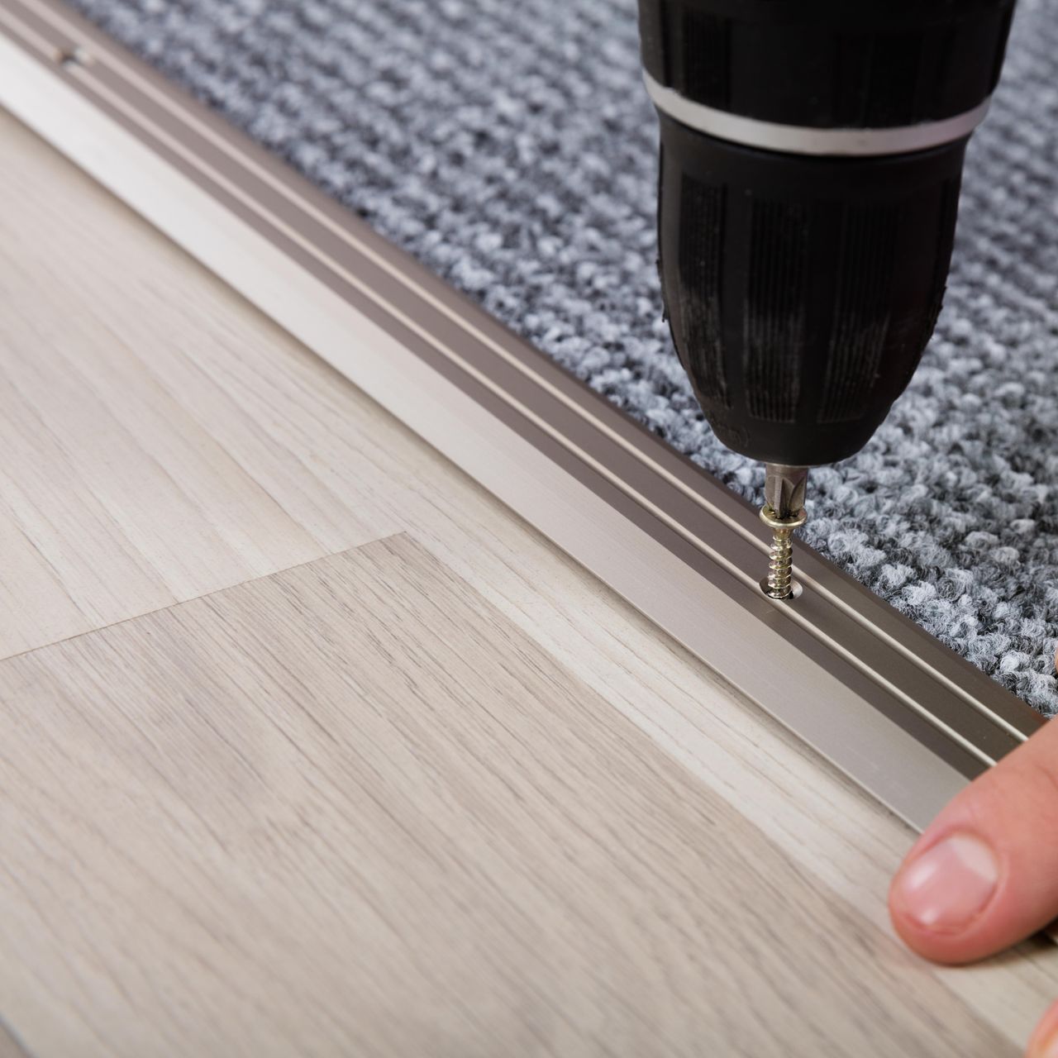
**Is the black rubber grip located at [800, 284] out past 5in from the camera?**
yes

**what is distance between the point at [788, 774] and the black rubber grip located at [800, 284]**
roughly 3.3in

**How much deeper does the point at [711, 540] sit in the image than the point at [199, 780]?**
roughly 2.2in

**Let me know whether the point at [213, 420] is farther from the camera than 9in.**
yes

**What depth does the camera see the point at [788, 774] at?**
roughly 12.3in

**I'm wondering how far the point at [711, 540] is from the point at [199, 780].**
roughly 3.9in

